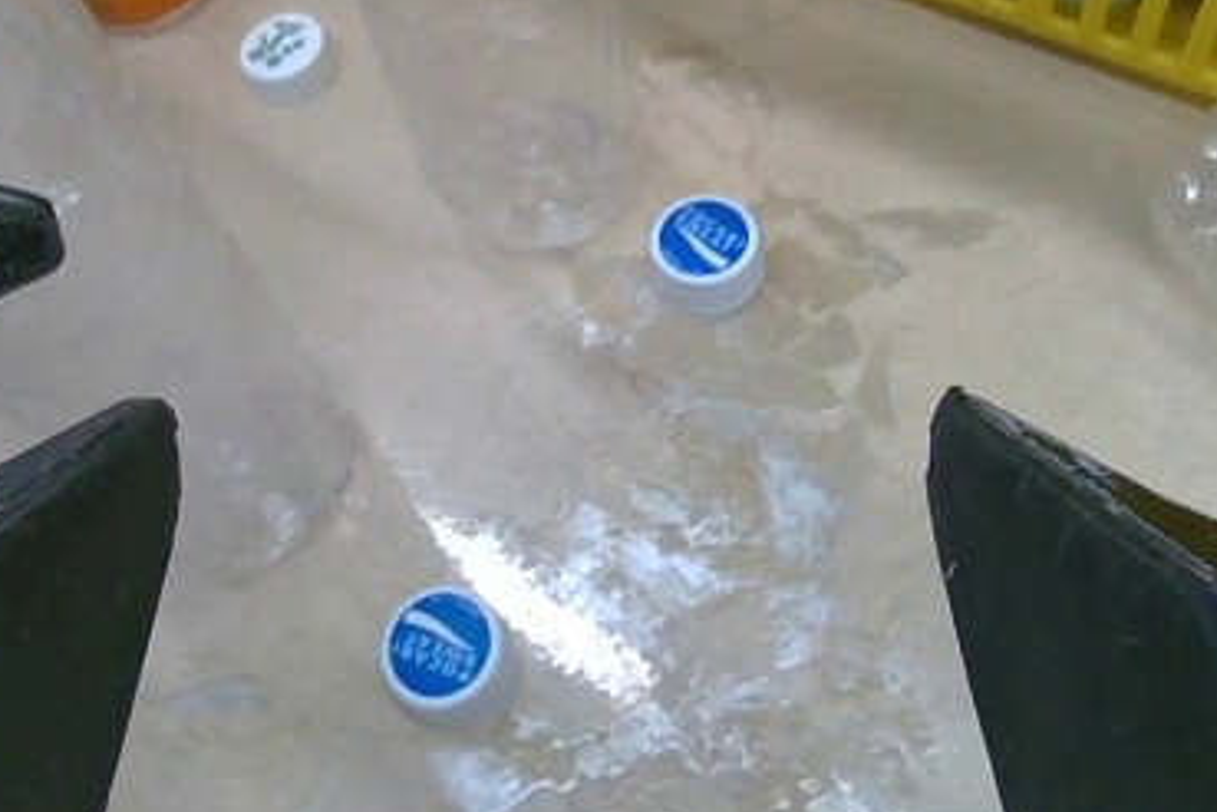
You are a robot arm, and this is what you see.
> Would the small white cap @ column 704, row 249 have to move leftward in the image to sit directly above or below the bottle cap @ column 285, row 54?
yes
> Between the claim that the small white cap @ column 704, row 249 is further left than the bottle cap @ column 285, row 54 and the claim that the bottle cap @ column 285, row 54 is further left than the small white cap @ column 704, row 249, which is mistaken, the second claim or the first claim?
the first claim
